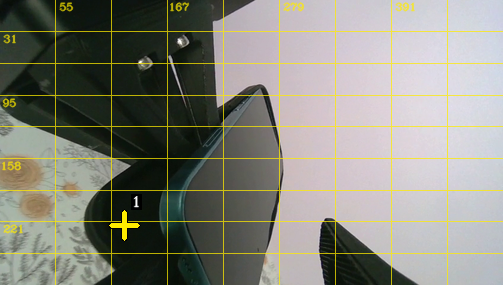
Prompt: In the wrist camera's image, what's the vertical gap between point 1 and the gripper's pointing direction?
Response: Up: 1.2cm.

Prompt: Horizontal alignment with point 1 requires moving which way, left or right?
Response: Left.

